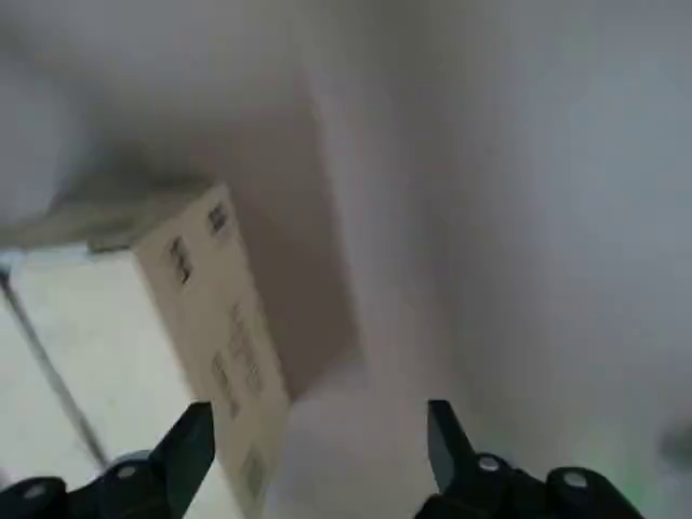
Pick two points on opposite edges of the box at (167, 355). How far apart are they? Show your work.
Physical span ≈ 22.6 cm
Edges: (67, 385), (266, 326)
Span in the image = √((266 - 67)² + (385 - 326)²) = 208 px
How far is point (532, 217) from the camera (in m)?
0.473
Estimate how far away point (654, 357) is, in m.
0.538
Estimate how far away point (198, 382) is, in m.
0.377
